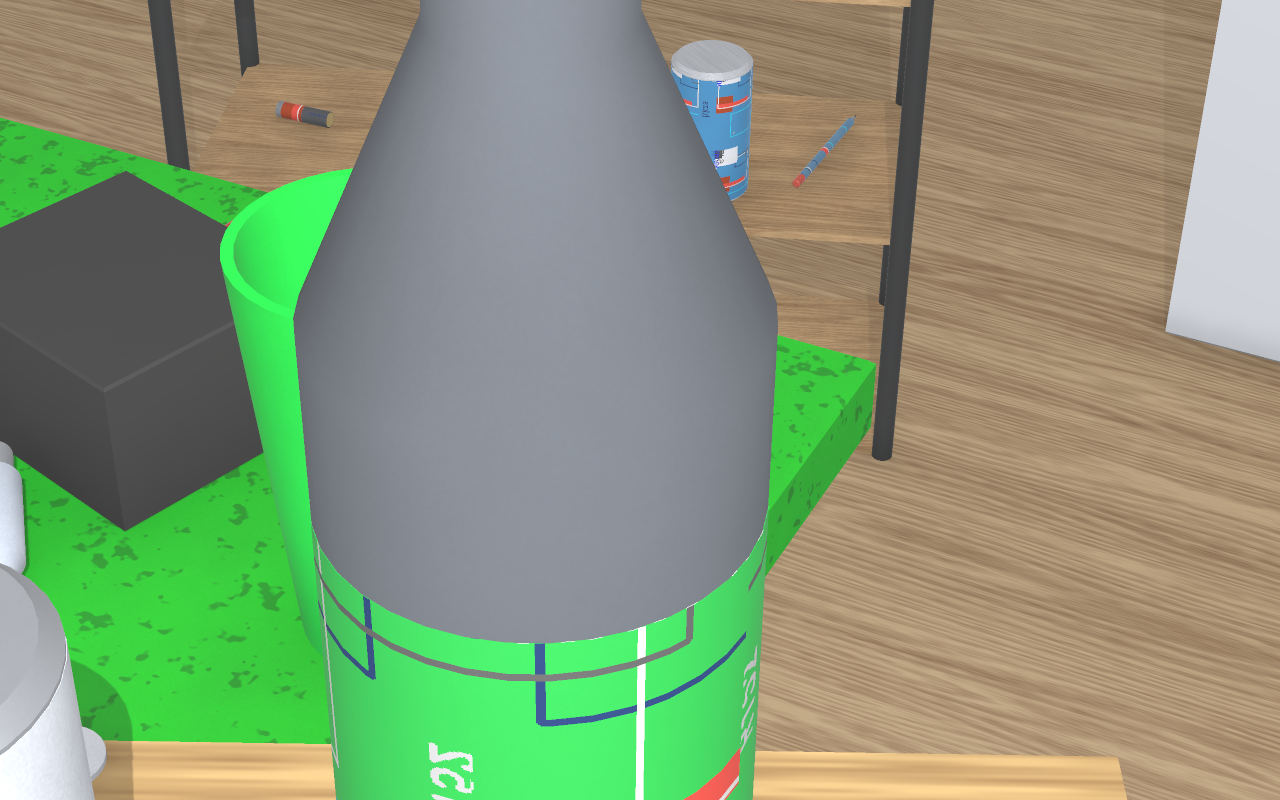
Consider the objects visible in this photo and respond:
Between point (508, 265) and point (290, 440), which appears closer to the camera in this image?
point (508, 265)

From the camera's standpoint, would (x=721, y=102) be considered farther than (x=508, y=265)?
Yes

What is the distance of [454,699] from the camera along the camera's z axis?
1.193ft

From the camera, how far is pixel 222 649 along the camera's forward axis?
1.902ft

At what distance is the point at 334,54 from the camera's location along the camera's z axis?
2595mm

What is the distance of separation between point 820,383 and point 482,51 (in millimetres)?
365

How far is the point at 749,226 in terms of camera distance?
6.179 feet

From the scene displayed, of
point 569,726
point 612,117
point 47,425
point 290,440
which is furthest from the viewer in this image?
point 47,425

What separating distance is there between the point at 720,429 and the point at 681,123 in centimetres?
4.6

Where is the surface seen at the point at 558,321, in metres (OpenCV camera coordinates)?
(-0.012, -0.011, 0.329)

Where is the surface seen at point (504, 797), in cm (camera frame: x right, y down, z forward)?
(-2.2, 6.4, 37.4)

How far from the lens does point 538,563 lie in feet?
1.132

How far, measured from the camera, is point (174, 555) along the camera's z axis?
0.609 meters

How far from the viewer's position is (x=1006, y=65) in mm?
2591

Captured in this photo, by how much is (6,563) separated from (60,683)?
20.4 centimetres

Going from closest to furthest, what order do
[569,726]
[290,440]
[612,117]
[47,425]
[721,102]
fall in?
[612,117]
[569,726]
[290,440]
[47,425]
[721,102]

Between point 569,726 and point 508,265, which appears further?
point 569,726

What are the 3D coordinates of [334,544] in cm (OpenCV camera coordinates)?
(-4.8, 2.3, 36.4)

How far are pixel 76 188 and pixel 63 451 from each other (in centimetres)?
16.8

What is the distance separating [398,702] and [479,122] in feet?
0.328

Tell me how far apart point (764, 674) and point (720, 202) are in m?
1.444

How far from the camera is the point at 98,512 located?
0.622 meters

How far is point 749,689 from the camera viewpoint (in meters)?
0.393
